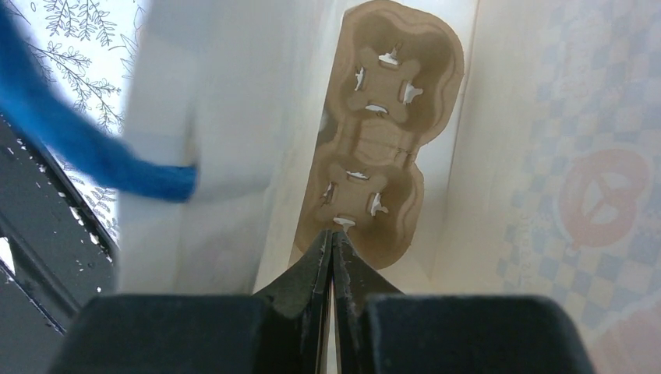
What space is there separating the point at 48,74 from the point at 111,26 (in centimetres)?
5.6

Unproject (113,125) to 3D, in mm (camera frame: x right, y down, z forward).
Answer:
(-172, -51, 261)

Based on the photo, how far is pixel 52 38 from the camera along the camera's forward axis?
23.9 centimetres

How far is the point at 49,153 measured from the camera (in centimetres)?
25.1

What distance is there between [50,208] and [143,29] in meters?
0.155

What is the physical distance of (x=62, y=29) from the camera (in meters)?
0.240

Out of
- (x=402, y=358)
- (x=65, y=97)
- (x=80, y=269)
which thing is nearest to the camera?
(x=402, y=358)

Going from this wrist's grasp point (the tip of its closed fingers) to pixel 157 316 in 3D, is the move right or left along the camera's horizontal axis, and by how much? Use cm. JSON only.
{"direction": "left", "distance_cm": 1.6}

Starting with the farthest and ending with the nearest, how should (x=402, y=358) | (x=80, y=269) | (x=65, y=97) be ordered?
1. (x=80, y=269)
2. (x=65, y=97)
3. (x=402, y=358)

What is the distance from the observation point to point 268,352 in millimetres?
32

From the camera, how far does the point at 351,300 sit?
0.240 ft

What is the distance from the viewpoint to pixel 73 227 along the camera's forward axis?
26.5cm

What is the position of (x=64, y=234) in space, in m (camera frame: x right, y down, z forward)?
(-0.213, 0.035, 0.264)

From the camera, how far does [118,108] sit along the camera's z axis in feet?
0.851

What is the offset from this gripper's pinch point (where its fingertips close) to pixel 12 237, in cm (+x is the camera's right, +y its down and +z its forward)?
(-24.2, 1.7, 10.3)

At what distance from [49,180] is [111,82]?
88 millimetres

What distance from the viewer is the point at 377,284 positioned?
85mm

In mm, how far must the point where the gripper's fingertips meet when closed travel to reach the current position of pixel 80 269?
243

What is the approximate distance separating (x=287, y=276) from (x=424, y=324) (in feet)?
0.210

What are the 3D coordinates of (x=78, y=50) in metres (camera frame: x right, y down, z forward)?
(-0.188, -0.103, 0.245)

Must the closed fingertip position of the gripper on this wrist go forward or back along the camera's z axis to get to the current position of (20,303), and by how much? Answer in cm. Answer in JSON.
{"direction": "forward", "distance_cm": 11.3}

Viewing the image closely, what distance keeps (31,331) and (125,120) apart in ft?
0.614

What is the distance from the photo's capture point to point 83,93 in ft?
0.823

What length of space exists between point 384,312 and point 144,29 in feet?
0.981

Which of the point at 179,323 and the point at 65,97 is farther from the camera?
the point at 65,97

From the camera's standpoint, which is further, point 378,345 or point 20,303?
point 20,303

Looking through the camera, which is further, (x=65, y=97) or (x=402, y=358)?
(x=65, y=97)
